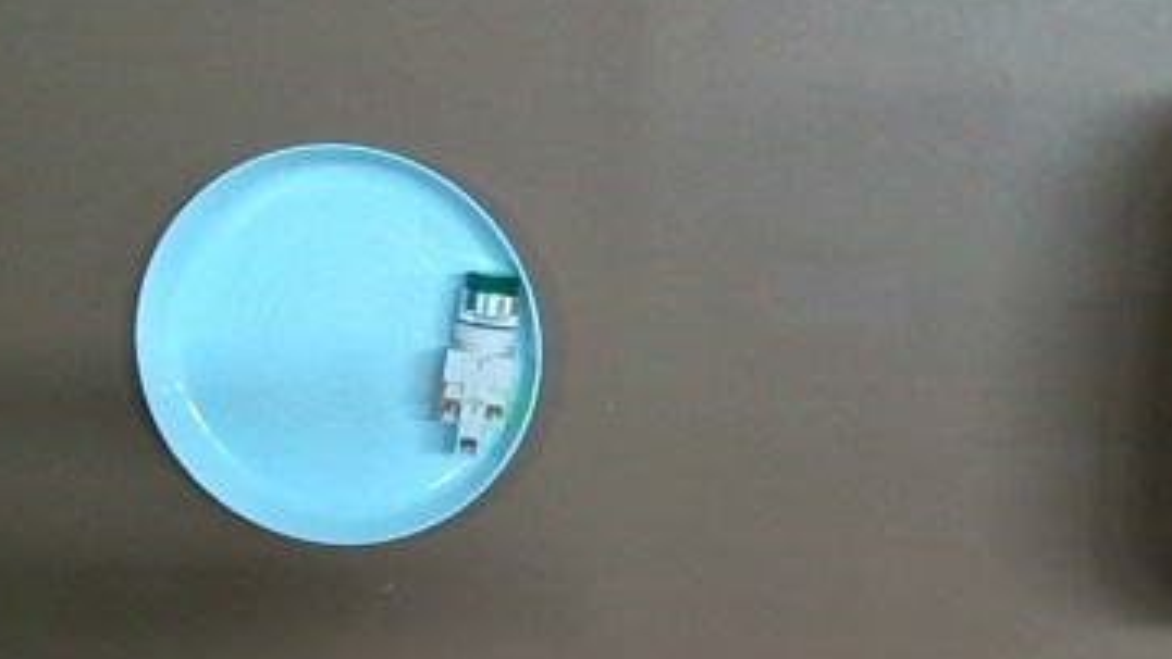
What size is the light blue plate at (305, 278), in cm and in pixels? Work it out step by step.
True size ≈ 18.6 cm
Edge pixels: (135, 344), (540, 344)
Size in the image = 540 - 135 = 405 px
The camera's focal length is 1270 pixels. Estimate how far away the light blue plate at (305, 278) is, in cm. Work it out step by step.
Depth = focal length × true size / size in the image = 1270 × 18.6 / 405 = 58.3 cm
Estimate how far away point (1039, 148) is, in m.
0.573
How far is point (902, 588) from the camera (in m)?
0.619
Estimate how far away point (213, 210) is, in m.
0.571
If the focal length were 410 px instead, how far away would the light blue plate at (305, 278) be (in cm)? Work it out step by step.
Depth = focal length × true size / size in the image = 410 × 18.6 / 405 = 18.8 cm
